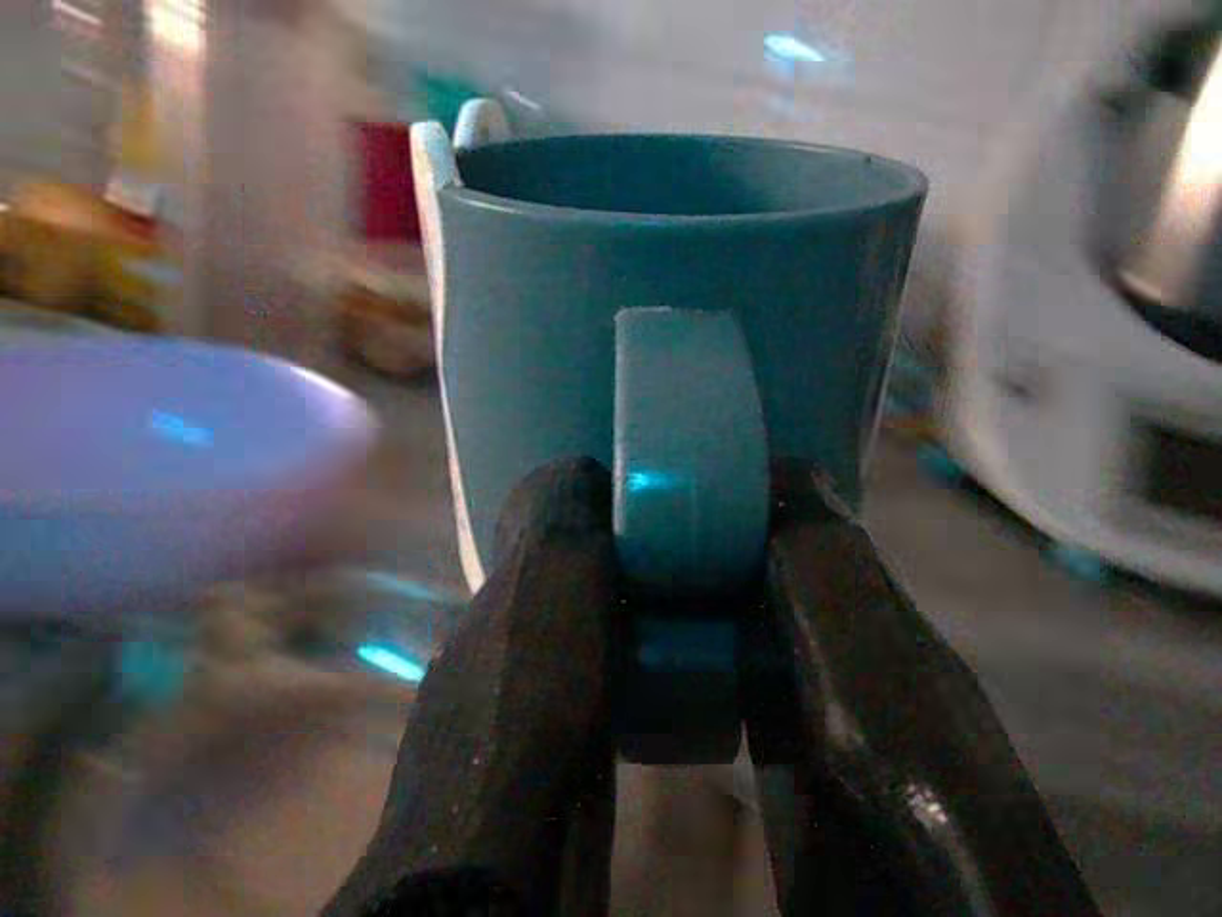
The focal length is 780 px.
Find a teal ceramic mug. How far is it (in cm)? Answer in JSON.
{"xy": [669, 306], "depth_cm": 9.5}
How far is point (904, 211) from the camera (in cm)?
10.8
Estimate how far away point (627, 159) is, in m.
0.169
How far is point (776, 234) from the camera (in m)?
0.093
